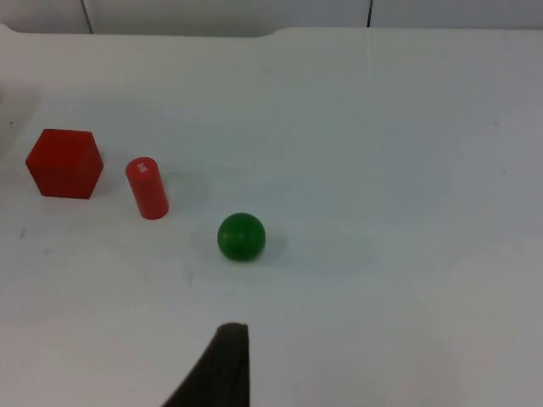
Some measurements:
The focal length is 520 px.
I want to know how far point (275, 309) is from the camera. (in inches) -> 17.3 inches
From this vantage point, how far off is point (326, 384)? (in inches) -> 15.6 inches
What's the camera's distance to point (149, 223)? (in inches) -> 19.8 inches
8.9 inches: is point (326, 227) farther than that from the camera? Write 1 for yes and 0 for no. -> 1
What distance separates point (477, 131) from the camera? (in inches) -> 23.0 inches
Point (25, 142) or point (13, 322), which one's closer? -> point (13, 322)
